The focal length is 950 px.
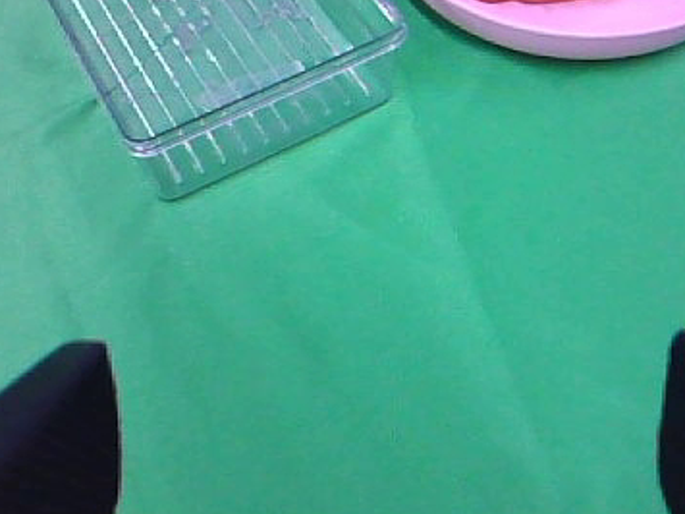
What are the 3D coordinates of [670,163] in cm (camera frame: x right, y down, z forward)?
(14.9, -4.2, 42.7)

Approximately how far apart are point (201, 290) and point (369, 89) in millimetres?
120

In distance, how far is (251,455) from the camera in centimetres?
36.9

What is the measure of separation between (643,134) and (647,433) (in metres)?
0.144

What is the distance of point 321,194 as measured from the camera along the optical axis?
0.429 m

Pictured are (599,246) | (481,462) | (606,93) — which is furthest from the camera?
(606,93)

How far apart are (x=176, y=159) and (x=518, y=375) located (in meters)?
0.168

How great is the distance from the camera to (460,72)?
1.512ft

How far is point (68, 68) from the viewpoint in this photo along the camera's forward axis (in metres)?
0.476

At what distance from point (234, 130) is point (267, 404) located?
0.385 ft

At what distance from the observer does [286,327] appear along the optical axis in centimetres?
39.5

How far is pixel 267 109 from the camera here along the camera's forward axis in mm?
411

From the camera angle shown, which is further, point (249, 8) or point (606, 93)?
point (249, 8)

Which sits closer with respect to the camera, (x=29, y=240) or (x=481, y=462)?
(x=481, y=462)

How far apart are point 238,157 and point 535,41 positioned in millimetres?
151

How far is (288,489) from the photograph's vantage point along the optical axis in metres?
0.362

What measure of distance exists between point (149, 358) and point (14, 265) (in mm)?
77

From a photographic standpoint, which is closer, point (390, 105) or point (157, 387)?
point (157, 387)

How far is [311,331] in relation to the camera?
0.394 meters

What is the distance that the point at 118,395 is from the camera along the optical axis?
1.264 feet

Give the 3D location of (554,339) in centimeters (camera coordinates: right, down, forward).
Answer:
(8.6, 3.3, 38.6)

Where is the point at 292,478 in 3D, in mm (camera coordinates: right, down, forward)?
(-18, 81, 364)

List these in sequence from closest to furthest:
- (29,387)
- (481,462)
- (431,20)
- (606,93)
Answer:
(29,387) → (481,462) → (606,93) → (431,20)
